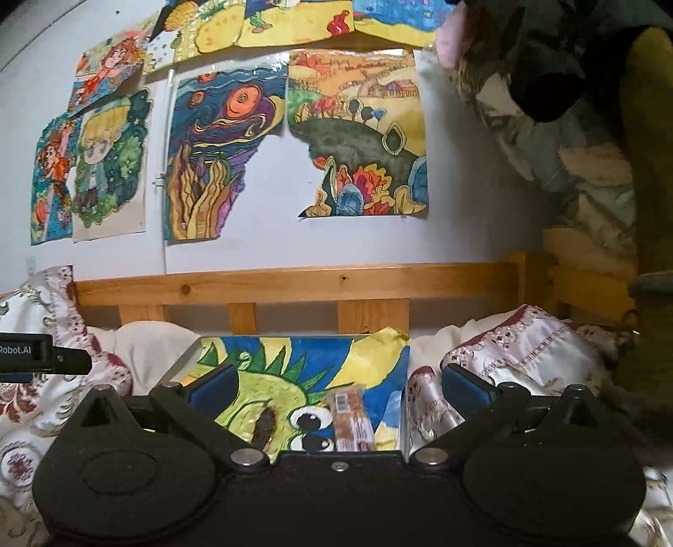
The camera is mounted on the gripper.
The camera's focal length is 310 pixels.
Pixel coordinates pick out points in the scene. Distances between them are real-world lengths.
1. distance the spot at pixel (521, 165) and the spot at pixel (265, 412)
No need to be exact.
55cm
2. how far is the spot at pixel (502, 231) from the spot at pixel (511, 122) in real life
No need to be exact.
24cm
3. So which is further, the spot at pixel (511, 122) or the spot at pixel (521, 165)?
the spot at pixel (521, 165)
